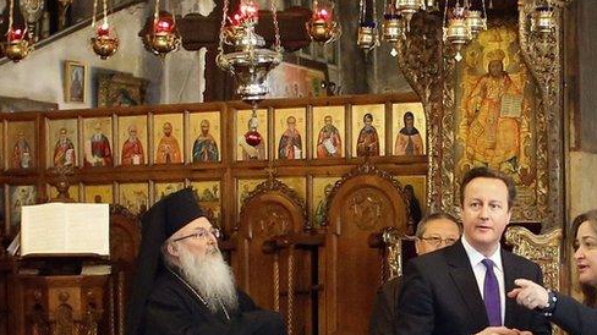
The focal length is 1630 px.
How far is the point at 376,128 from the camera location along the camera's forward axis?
1291cm

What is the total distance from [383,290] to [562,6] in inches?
147

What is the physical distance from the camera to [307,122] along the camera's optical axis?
13156 millimetres

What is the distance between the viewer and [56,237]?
1113 cm

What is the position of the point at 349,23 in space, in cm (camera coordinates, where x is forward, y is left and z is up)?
(2464, -77, 217)

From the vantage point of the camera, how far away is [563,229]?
10688 mm

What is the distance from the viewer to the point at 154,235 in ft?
22.4

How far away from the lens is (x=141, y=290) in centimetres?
675

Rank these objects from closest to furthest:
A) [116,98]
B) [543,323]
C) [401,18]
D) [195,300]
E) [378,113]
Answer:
[543,323]
[195,300]
[401,18]
[378,113]
[116,98]

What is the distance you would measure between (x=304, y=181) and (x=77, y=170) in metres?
2.17

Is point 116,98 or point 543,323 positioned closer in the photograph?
point 543,323

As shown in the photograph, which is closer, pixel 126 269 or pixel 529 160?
pixel 529 160

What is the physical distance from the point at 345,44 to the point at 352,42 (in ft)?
0.42

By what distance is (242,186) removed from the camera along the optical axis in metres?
13.5

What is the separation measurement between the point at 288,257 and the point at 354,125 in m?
1.17

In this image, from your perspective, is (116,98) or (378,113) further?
(116,98)

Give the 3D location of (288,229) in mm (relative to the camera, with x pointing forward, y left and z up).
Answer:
(13110, 84, -497)

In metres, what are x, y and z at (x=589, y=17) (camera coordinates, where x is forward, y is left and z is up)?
(11.10, -1.98, 1.02)

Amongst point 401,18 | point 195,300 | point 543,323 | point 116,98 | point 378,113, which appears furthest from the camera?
point 116,98

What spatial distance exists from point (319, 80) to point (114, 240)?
9.91 meters

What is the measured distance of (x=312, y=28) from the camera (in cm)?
1111

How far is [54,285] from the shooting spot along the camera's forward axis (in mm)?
11141

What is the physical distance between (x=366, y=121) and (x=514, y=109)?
217 cm
